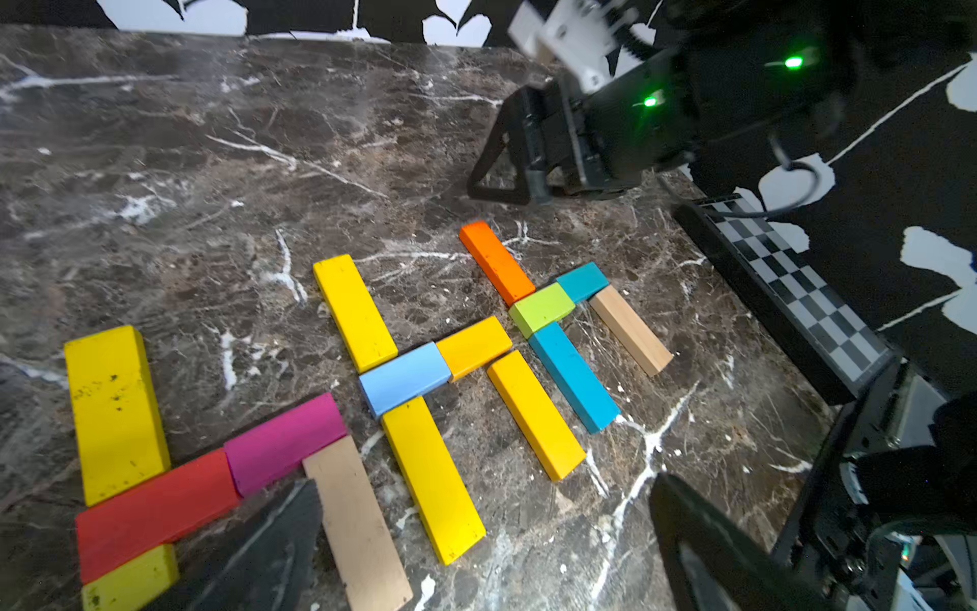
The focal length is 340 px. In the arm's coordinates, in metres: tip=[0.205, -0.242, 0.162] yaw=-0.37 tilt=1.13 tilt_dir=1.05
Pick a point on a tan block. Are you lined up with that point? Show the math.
Tan block: pixel (358, 523)
Going straight down, the gripper lands at: (405, 533)
Offset right in the image ≈ -0.028 m
Offset up in the image ≈ 0.003 m
Image right, in the arm's axes = (cos(yaw), sin(yaw)) = (cos(-0.37), sin(-0.37)) = (0.932, -0.362)
Image up, in the arm's axes = (-sin(yaw), cos(yaw)) = (0.362, 0.932)
Move = offset right · image right + offset up · image up = -0.028 · (0.932, -0.362) + 0.003 · (0.362, 0.932) = (-0.025, 0.013) m
Goal = tip + move = (0.205, -0.242) + (-0.025, 0.013) = (0.180, -0.229) m
Length of the move = √((-0.025)² + 0.013²) = 0.028 m
Lined up (within 0.02 m)? 0.028 ≥ 0.02, so no
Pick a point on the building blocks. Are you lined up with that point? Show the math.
Building blocks: pixel (401, 377)
Going straight down, the gripper lands at: (405, 533)
Offset right in the image ≈ -0.016 m
Offset up in the image ≈ 0.086 m
Image right, in the arm's axes = (cos(yaw), sin(yaw)) = (cos(-0.37), sin(-0.37)) = (0.932, -0.362)
Image up, in the arm's axes = (-sin(yaw), cos(yaw)) = (0.362, 0.932)
Move = offset right · image right + offset up · image up = -0.016 · (0.932, -0.362) + 0.086 · (0.362, 0.932) = (0.016, 0.086) m
Goal = tip + move = (0.205, -0.242) + (0.016, 0.086) = (0.221, -0.156) m
Length of the move = √(0.016² + 0.086²) = 0.087 m
Lined up (within 0.02 m)? 0.087 ≥ 0.02, so no
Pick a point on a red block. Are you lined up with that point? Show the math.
Red block: pixel (152, 510)
Going straight down, the gripper lands at: (405, 533)
Offset right in the image ≈ -0.128 m
Offset up in the image ≈ 0.006 m
Image right, in the arm's axes = (cos(yaw), sin(yaw)) = (cos(-0.37), sin(-0.37)) = (0.932, -0.362)
Image up, in the arm's axes = (-sin(yaw), cos(yaw)) = (0.362, 0.932)
Move = offset right · image right + offset up · image up = -0.128 · (0.932, -0.362) + 0.006 · (0.362, 0.932) = (-0.117, 0.052) m
Goal = tip + move = (0.205, -0.242) + (-0.117, 0.052) = (0.088, -0.190) m
Length of the move = √((-0.117)² + 0.052²) = 0.128 m
Lined up (within 0.02 m)? 0.128 ≥ 0.02, so no
